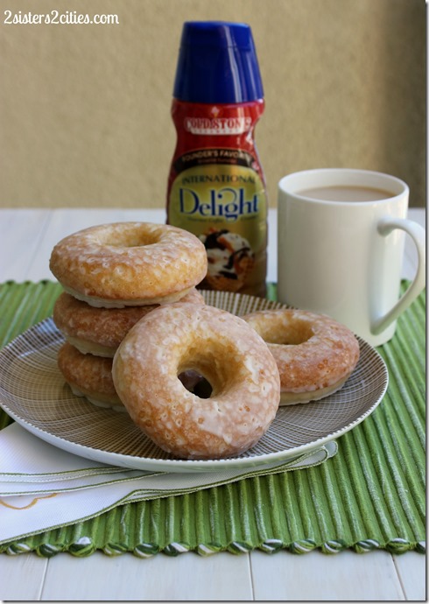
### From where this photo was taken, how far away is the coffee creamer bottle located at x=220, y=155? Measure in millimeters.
The depth is 748 mm.

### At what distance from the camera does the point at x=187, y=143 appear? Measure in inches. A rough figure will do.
I'd estimate 30 in.

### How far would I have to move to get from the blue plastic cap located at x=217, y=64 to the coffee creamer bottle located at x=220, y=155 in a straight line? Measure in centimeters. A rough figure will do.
About 6 cm, straight-line.

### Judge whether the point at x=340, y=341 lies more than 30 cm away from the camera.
Yep.

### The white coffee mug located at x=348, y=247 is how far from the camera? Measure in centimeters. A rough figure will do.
Roughly 72 cm from the viewpoint.

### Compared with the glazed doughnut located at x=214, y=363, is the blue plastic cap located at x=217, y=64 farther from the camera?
Yep.

